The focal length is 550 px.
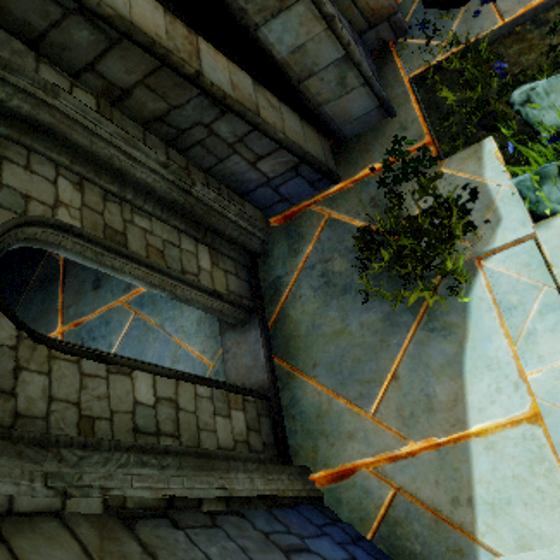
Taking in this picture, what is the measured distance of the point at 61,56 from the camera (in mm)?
4000

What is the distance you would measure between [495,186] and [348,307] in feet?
5.72

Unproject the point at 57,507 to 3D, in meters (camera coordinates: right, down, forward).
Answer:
(-1.07, 1.10, 2.77)

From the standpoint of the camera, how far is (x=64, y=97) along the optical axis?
4.04 meters

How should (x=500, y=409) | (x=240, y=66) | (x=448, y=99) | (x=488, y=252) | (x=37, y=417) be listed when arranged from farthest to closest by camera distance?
(x=448, y=99) > (x=240, y=66) > (x=488, y=252) > (x=500, y=409) > (x=37, y=417)

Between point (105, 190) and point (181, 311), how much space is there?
2363 mm

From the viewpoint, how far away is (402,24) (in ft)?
19.5

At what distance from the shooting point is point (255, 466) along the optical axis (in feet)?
14.3

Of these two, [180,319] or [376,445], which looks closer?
[376,445]

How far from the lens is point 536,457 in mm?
4070

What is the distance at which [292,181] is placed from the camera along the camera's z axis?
575cm

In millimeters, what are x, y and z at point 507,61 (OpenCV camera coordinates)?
(2320, -2227, 5440)

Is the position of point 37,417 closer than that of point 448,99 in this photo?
Yes

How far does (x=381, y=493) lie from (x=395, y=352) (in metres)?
1.19

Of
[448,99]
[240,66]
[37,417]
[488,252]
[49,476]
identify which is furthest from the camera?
[448,99]

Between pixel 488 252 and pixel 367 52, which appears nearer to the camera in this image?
pixel 488 252

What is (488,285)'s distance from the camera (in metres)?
4.65

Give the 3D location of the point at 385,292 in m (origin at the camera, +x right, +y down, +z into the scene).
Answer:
(0.97, 0.10, 4.99)

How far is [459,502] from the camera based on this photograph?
14.0ft

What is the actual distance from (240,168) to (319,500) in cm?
315

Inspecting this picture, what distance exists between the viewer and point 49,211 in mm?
3880

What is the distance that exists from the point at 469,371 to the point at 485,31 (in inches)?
138

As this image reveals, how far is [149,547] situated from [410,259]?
3.26m
